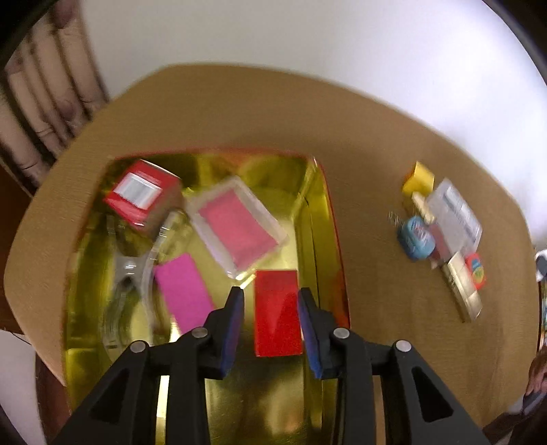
Find which of the spot at pixel <381, 194> and the spot at pixel <152, 277> lies farther from the camera. -> the spot at pixel <381, 194>
i need the depth for the spot at pixel <286, 174> -> 17cm
Camera distance of the spot at pixel <413, 170>? -> 21cm
distance from camera to the spot at pixel <255, 221>? -> 17cm
Checking: how far is the spot at pixel <243, 118> from my camera right now? -> 25cm
